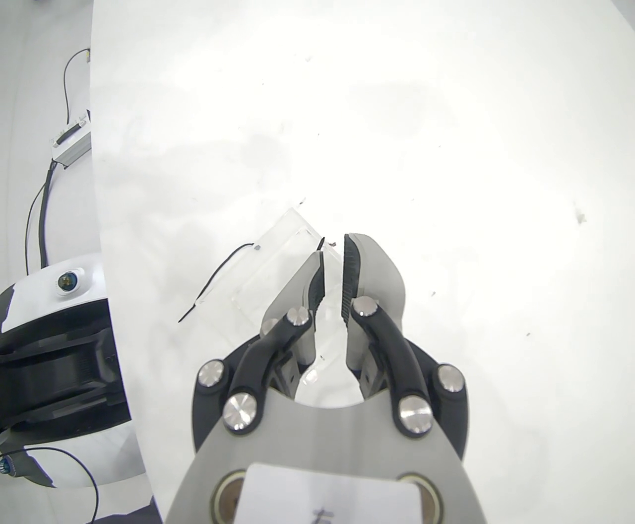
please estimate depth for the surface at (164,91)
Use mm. 228 millimeters
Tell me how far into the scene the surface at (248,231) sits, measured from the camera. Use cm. 20.3 centimeters
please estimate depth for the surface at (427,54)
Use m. 0.213 meters
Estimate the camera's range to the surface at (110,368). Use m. 0.592 meters
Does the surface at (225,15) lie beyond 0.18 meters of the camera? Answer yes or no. yes
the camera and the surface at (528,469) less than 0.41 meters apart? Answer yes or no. yes
